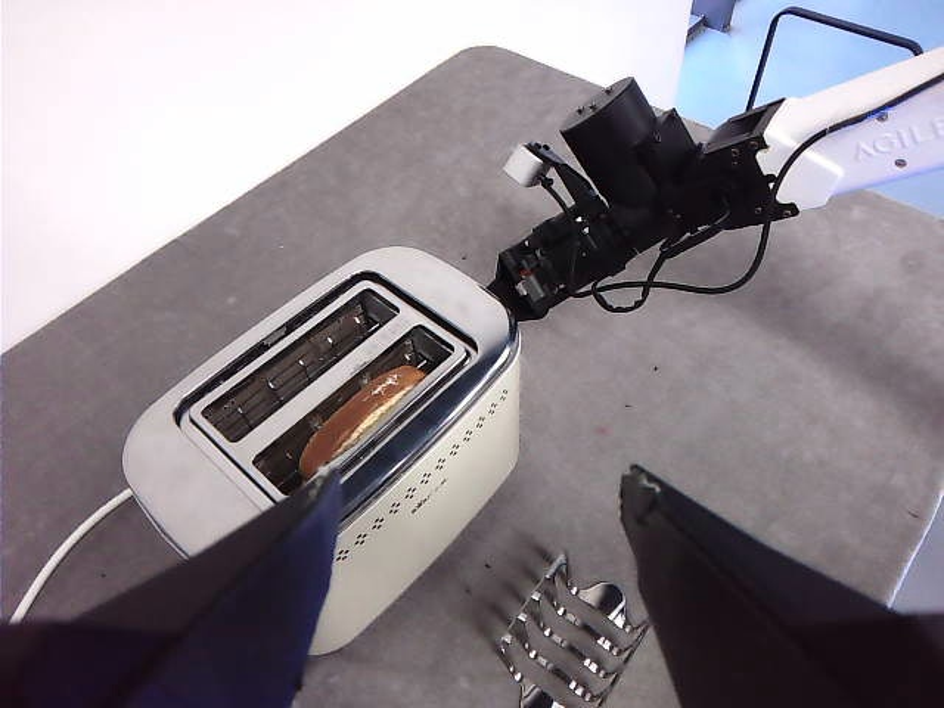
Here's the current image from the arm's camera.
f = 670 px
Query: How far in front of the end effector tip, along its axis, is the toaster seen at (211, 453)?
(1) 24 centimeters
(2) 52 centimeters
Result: (1)
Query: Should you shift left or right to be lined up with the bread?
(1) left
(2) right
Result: (1)
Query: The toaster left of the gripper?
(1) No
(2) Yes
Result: (2)
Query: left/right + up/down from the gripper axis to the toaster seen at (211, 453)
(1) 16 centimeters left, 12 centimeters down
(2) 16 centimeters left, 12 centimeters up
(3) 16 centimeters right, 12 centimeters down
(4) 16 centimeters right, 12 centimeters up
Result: (1)
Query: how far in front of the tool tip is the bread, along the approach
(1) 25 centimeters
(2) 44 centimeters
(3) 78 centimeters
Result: (1)
